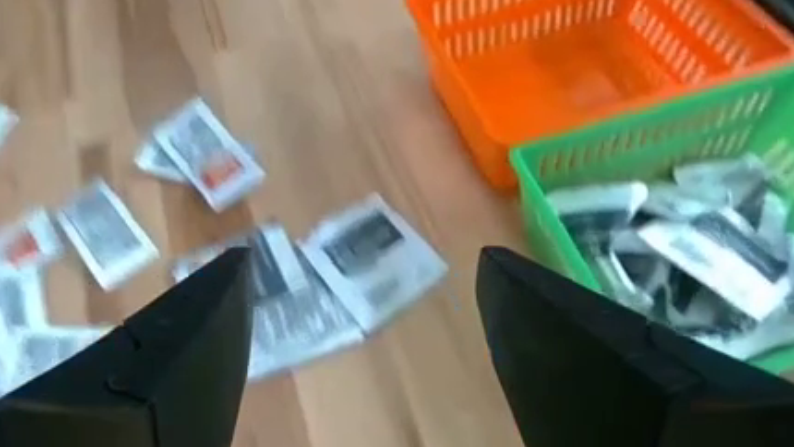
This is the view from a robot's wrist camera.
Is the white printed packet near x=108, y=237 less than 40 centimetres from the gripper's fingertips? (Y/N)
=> Y
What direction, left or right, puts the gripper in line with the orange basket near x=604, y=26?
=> right
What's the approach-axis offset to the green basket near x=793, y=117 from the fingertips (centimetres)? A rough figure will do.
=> 17
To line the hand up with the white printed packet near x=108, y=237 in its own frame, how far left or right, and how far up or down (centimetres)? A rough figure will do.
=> 12 to the left and 9 down
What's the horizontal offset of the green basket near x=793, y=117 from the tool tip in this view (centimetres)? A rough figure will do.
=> 21 to the right
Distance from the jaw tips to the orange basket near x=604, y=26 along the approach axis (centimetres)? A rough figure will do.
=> 27
